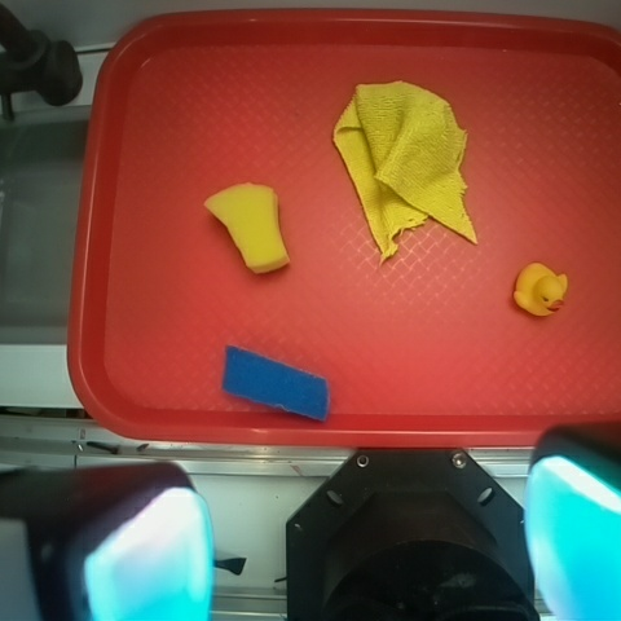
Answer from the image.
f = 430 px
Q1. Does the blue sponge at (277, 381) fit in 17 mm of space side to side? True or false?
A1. false

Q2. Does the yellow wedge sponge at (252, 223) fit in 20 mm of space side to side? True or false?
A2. false

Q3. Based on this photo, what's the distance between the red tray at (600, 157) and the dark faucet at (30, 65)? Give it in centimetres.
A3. about 40.8 cm

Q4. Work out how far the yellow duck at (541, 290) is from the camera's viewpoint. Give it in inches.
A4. about 10.3 in

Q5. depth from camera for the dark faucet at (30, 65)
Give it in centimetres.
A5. about 26.7 cm

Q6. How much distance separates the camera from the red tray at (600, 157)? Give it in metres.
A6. about 0.296 m

